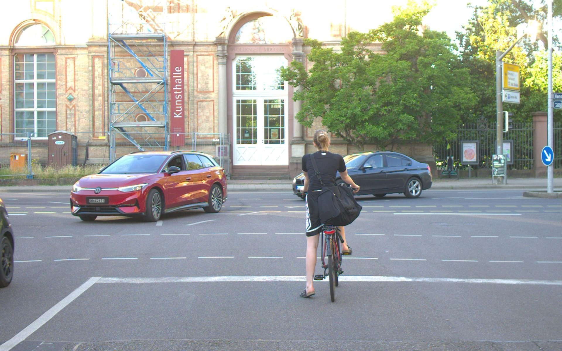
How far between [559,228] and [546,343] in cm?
1277

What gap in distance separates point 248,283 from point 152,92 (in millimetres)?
36862

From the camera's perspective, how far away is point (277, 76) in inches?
1889

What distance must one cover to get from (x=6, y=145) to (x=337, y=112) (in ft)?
52.9

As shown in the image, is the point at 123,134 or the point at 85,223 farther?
the point at 123,134

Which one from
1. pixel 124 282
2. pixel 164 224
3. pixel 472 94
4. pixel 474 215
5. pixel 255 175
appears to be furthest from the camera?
pixel 255 175

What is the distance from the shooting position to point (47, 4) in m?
48.6

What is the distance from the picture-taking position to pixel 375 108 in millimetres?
43129

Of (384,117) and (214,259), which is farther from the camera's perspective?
(384,117)

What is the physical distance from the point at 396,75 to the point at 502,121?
388 inches

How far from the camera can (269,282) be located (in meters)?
11.8

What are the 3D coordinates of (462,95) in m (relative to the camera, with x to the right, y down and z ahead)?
(7.90, -3.29, 43.29)

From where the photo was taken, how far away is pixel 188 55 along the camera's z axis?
4422 cm

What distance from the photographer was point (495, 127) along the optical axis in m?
50.5

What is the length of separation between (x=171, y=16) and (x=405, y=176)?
21.2 m

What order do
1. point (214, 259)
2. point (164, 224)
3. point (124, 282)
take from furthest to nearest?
point (164, 224)
point (214, 259)
point (124, 282)

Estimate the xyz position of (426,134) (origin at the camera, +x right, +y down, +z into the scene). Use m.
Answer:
(6.72, -1.70, 45.75)

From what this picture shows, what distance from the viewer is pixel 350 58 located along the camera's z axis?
43924 millimetres

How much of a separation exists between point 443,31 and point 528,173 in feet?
26.4

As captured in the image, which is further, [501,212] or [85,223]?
[501,212]

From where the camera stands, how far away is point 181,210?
22.6 m

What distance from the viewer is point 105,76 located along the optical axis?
47624 millimetres

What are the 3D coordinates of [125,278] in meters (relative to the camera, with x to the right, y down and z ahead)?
(-1.86, 1.28, 12.11)
